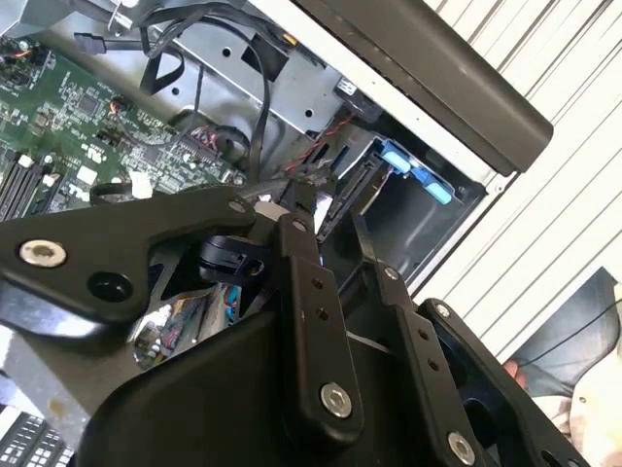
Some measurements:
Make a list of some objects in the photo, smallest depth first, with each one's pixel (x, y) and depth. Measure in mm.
- black cable: [145, 41], 196 mm
- blue drive bracket: [392, 154], 200 mm
- black cable: [97, 192], 210 mm
- black cable: [151, 84], 244 mm
- black cable: [258, 134], 245 mm
- green circuit board: [60, 136], 307 mm
- black cable: [233, 134], 314 mm

